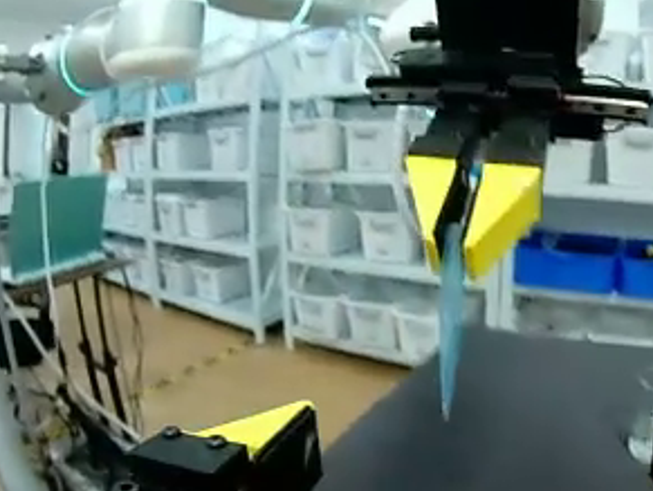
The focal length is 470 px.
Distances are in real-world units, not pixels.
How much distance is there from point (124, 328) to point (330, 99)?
1.99 m

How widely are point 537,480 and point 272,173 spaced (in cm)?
256.5

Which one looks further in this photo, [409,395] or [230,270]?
[230,270]

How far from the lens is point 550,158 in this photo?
1.68 m

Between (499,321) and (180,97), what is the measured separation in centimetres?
273.2

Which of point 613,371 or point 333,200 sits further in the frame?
point 333,200

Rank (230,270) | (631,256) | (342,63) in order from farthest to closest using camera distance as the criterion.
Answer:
(230,270), (342,63), (631,256)

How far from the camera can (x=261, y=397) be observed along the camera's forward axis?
2.09m

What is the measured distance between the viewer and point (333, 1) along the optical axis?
609 mm

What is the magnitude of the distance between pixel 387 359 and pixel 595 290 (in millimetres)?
1153

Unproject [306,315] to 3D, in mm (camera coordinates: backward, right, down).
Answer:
(-2496, -115, 360)

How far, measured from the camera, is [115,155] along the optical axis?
3731 millimetres

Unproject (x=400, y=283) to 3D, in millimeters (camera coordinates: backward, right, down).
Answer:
(-2487, 390, 201)

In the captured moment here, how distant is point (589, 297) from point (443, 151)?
1.76m

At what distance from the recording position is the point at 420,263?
84.20 inches

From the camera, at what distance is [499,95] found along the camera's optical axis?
18.6 cm

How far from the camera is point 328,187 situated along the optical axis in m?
2.91

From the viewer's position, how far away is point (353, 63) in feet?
7.19

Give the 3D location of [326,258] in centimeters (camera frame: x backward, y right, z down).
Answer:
(-238.1, -0.1, 6.6)

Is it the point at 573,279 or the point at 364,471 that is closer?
the point at 364,471

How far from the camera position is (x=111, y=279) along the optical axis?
13.359ft

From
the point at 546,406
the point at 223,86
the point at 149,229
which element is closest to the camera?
the point at 546,406

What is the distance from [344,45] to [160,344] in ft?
6.47
